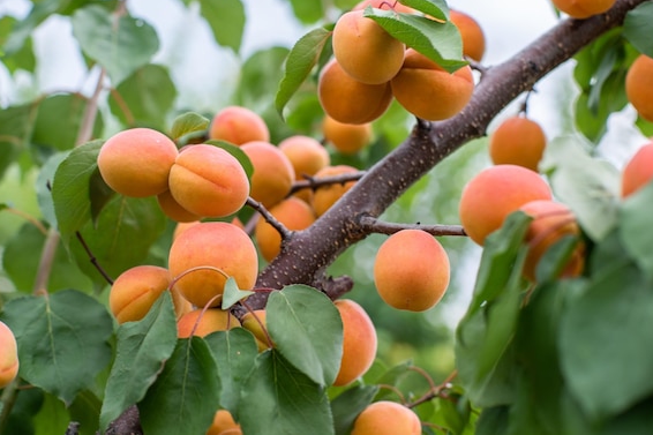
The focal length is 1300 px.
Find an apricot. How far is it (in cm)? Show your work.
Location: (498, 197)
Endpoints: (462, 223), (535, 172)
Span in pixels = √((535 - 462)² + (223 - 172)²) = 89 px
Real span ≈ 4.3 cm
Depth = focal length · real span / span in pixels = 1300 · 4.3 / 89 = 62.8 cm
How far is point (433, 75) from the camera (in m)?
0.737
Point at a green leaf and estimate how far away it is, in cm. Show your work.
Location: (139, 358)
Endpoints: (102, 428), (170, 293)
Span in pixels = √((170 - 102)² + (428 - 293)²) = 151 px
Real span ≈ 7.7 cm
Depth = focal length · real span / span in pixels = 1300 · 7.7 / 151 = 66.3 cm
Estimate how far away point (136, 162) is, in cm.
71.2
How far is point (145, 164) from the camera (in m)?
0.713
